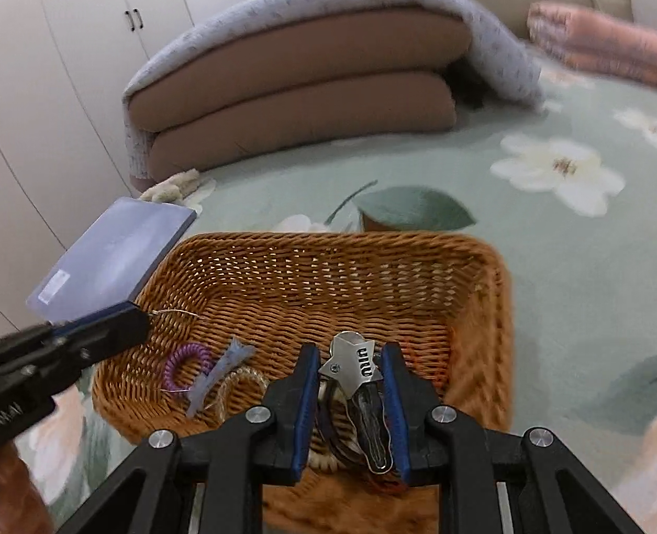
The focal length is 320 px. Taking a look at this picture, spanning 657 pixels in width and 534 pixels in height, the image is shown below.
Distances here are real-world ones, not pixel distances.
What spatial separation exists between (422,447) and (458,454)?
0.011 m

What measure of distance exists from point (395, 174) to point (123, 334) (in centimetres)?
36.2

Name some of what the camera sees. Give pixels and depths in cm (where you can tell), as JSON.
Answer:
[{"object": "purple coil hair tie", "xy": [187, 360]}, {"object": "silver star hair clip", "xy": [352, 359], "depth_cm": 11.5}, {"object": "blue bow clip", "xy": [221, 370], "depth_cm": 22.7}, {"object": "clear bangle", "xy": [242, 386]}]

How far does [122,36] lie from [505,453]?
5.875 feet

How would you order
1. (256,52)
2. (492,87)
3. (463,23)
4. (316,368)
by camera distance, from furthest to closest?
(492,87), (256,52), (463,23), (316,368)

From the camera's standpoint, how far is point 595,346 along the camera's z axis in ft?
0.581

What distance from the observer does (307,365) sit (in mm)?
104

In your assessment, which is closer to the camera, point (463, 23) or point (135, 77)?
point (463, 23)

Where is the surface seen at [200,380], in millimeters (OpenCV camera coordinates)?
(-100, 87, 225)

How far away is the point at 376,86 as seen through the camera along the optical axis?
0.445 metres

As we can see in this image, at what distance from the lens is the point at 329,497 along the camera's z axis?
129 mm

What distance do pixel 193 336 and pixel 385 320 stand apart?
0.568ft

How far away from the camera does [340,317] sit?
0.252m

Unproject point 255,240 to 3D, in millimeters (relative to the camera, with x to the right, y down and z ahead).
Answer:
(-61, -22, 264)

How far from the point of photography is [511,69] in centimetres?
40.2

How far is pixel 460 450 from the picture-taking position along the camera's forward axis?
6.2cm

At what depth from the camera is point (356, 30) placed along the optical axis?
39.3cm

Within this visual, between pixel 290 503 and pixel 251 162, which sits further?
pixel 251 162
